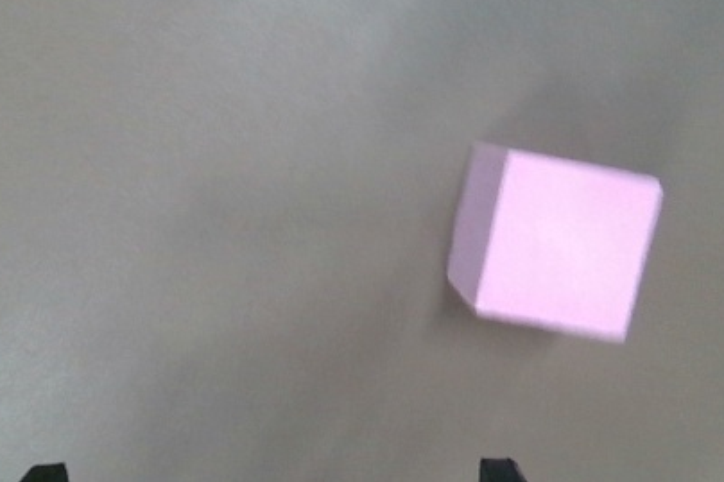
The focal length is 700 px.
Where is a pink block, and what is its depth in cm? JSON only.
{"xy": [552, 242], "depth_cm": 25.9}
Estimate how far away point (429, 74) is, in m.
0.30
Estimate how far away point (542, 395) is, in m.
0.33
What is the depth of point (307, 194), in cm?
31.2
